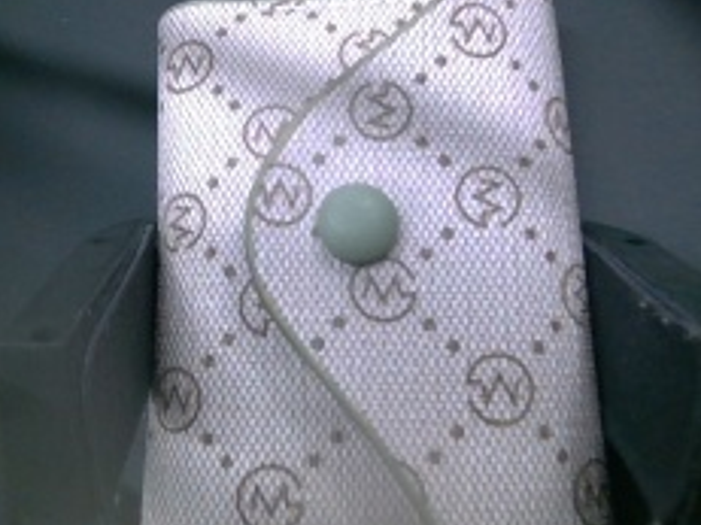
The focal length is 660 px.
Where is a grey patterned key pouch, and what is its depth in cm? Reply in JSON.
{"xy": [377, 450], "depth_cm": 8.0}
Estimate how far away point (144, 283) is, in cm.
8.7
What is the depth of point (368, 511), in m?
0.08
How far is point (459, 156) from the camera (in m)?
0.08
